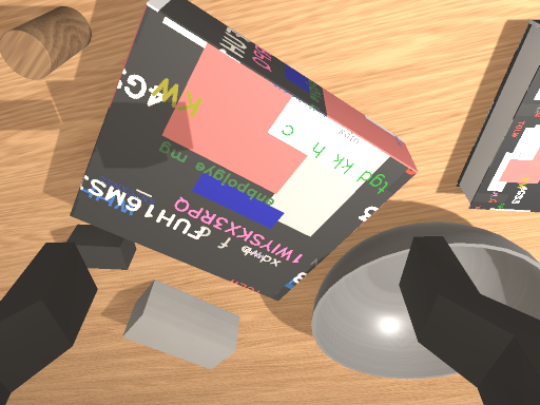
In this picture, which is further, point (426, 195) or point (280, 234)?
point (426, 195)

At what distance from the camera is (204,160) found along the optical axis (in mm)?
239

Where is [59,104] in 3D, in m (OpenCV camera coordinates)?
(-0.150, -0.069, 0.264)

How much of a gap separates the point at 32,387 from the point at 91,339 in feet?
0.653

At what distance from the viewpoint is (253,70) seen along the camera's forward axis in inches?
7.91

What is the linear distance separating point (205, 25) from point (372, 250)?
184 mm

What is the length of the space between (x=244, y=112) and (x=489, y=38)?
0.512 feet

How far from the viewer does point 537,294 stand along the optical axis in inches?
11.84

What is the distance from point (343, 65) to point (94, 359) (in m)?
0.486

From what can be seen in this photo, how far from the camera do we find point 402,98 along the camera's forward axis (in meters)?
0.251

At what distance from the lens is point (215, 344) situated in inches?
15.04

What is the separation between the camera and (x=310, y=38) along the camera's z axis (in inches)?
9.02

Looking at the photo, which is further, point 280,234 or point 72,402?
point 72,402

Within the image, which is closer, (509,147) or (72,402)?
(509,147)

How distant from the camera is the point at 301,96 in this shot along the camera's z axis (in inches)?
8.39

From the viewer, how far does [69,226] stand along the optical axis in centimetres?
34.0

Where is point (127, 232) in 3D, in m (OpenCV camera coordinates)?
(-0.109, 0.023, 0.283)
